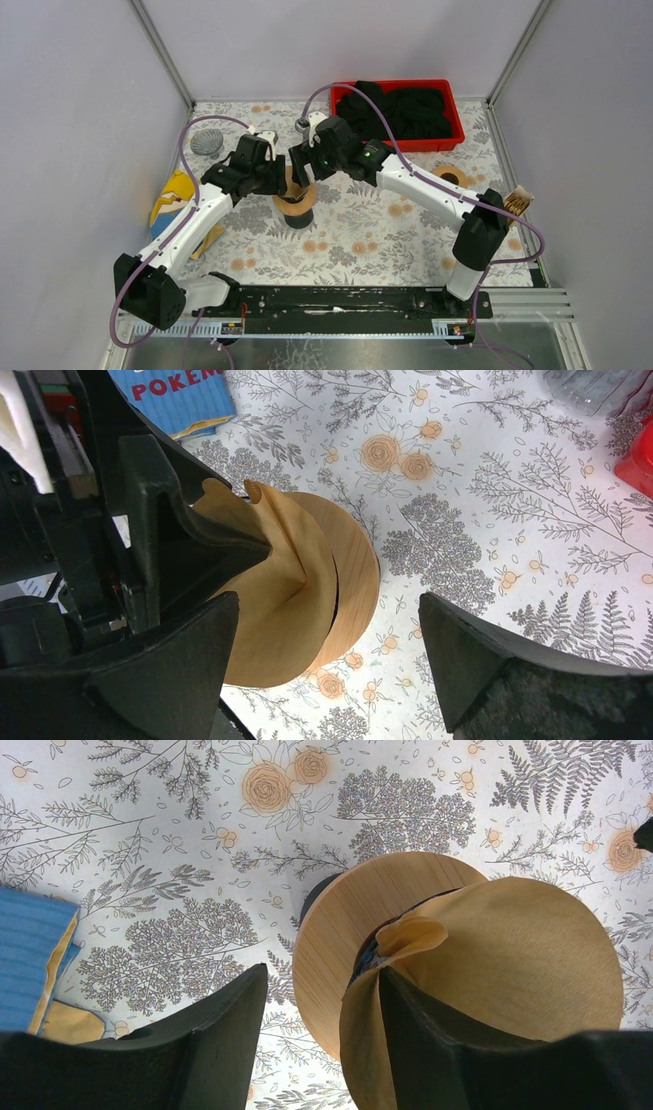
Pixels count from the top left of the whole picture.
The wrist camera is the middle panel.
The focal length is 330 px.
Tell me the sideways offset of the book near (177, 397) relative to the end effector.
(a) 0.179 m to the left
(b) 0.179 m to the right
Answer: a
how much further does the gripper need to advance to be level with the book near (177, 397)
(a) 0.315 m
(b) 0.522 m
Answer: a
